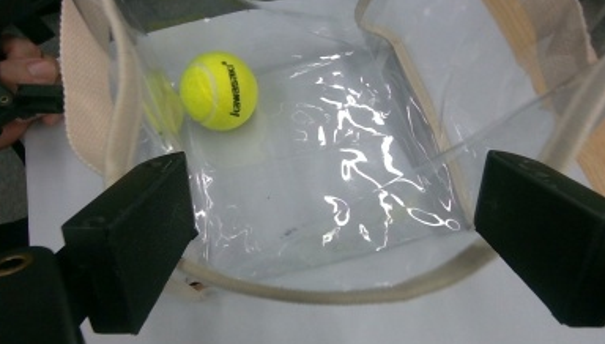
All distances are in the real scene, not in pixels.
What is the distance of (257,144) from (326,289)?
0.480 feet

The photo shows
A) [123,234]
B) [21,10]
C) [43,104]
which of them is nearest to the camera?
[123,234]

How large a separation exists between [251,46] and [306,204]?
0.18 metres

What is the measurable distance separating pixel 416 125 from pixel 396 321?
17.6cm

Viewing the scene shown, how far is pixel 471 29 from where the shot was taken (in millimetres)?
363

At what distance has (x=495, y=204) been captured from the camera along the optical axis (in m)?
0.09

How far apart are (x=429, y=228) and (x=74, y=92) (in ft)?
0.88

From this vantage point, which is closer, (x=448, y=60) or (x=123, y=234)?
(x=123, y=234)

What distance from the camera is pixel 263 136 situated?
13.05 inches

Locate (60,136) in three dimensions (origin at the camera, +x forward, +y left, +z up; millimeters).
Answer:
(343, 240, 35)

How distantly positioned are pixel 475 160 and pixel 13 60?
0.39 meters

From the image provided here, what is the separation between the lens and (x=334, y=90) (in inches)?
13.51

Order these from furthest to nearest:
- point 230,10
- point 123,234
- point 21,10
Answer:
1. point 230,10
2. point 21,10
3. point 123,234

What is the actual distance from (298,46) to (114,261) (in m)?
0.34

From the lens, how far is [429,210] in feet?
0.98

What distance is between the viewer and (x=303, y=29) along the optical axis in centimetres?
37.0

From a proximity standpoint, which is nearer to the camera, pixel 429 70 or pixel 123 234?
pixel 123 234

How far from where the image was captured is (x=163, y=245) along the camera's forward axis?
0.08 metres

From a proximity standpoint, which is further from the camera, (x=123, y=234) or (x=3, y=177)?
(x=3, y=177)

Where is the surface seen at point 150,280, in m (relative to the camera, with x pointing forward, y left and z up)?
(0.077, 0.034, -0.024)

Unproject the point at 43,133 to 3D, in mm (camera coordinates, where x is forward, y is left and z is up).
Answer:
(345, 258, 39)

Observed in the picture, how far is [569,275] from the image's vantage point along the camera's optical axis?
0.07 metres

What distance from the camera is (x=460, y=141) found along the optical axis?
1.038ft
